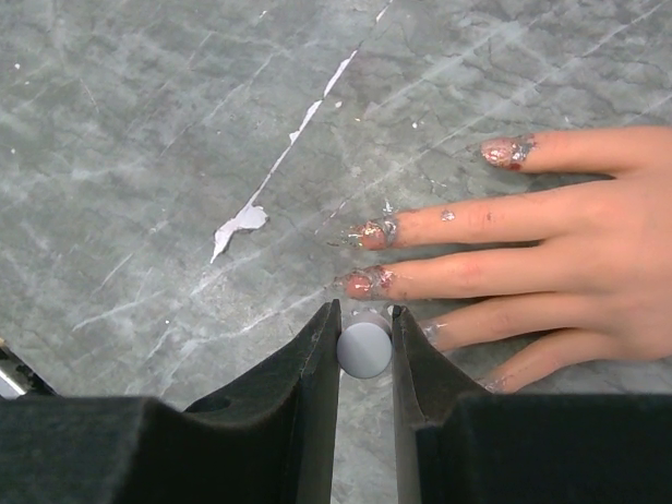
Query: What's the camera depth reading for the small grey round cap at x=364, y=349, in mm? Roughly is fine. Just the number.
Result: 139
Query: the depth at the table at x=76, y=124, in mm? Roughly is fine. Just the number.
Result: 252
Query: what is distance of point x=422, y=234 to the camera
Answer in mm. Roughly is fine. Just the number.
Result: 177
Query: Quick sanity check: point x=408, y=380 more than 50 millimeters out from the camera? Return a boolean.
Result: true
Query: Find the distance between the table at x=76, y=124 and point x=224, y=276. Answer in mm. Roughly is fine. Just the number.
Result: 112
